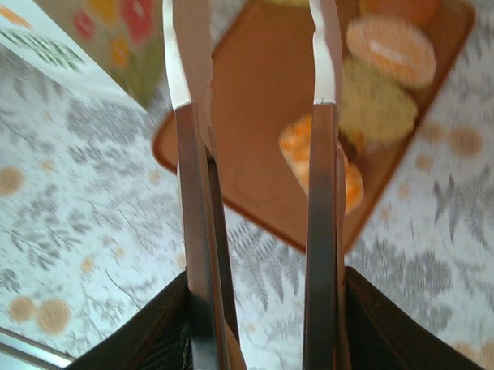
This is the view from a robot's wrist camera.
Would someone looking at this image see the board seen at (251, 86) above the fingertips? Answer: Yes.
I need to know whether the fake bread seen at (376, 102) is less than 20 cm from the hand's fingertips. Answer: No.
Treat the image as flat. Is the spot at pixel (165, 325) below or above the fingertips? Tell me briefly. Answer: The spot at pixel (165, 325) appears below the fingertips in the image.
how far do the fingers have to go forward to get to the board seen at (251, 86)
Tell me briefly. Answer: The board seen at (251, 86): 33.6 cm.
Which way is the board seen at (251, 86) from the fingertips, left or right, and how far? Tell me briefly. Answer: It comes to 1.5 cm left.
